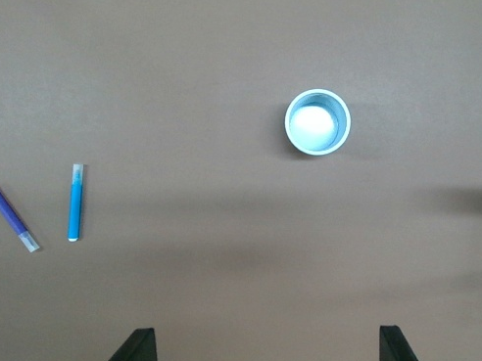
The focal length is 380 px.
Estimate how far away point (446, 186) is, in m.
0.624
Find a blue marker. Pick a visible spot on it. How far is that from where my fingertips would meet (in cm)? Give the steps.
Where the fingertips would meet: at (268, 333), depth ≈ 16.4 cm
Blue marker: at (78, 168), depth ≈ 62.6 cm
Forward = object depth - fingertip depth = 62.6 - 16.4 = 46.2 cm
Right of the fingertips ≈ -34.6 cm
Down from the fingertips ≈ -10.4 cm
Distance = √(forward² + right² + down²) = √(46.2² + (-34.6)² + (-10.4)²) = 58.6 cm
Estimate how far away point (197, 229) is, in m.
0.641
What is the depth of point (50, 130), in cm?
62.3
